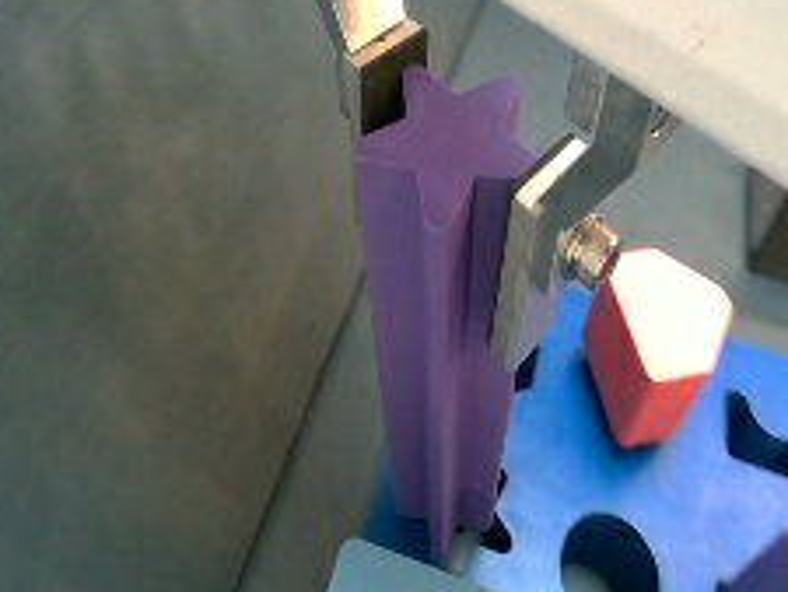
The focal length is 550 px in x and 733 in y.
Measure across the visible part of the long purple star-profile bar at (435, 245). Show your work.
Actual size ≈ 13.6 cm
Opposite edges: (415, 514), (448, 88)
Apparent size = √((448 - 415)² + (514 - 88)²) = 427 px
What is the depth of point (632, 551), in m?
0.253
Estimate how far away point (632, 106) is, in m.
0.089
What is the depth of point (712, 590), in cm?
23.5
